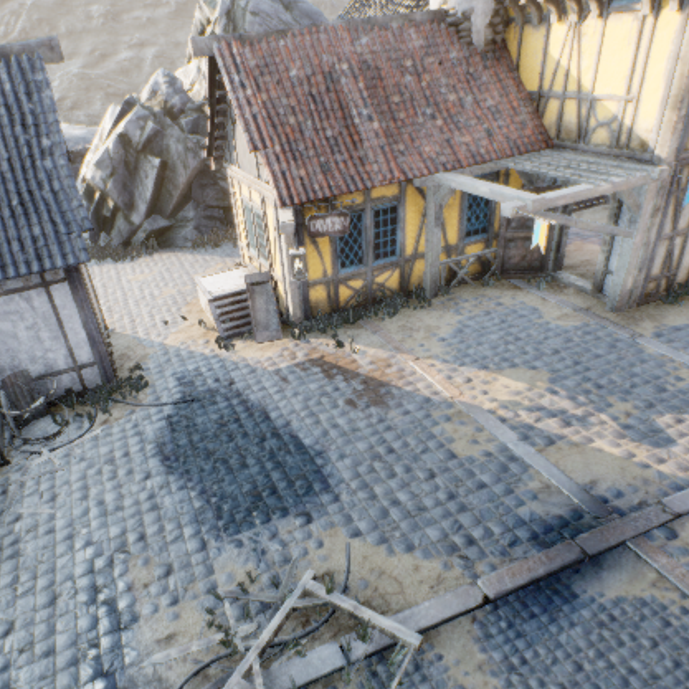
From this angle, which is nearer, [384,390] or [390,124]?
[384,390]

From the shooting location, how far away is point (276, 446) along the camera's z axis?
28.4ft

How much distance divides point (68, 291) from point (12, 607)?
18.1 ft

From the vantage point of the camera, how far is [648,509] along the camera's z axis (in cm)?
725

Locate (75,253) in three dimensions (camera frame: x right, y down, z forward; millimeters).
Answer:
(-4485, -1496, 8383)

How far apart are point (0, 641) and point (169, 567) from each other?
211 cm

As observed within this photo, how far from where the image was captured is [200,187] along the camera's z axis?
18.5 m

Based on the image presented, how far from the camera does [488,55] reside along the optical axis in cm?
1316

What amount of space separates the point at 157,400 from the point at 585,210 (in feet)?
48.9

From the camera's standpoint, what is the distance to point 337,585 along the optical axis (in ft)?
20.8

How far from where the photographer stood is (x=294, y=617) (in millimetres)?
5963

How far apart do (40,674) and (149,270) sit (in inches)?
509

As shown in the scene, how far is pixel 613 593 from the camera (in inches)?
247

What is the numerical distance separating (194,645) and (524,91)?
42.9ft

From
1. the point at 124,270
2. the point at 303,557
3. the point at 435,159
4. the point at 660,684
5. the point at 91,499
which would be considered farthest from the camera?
the point at 124,270

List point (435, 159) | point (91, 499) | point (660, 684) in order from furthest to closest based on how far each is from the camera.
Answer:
point (435, 159) → point (91, 499) → point (660, 684)

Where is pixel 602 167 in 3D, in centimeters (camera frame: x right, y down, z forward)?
(477, -329, 1098)

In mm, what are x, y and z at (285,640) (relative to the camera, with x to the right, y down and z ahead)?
(-682, 3318, 5656)

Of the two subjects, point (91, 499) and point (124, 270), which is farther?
point (124, 270)

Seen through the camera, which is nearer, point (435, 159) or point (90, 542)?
point (90, 542)

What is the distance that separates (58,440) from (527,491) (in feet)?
25.9

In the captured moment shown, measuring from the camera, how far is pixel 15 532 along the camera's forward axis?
280 inches

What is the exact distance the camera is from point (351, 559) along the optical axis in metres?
6.67
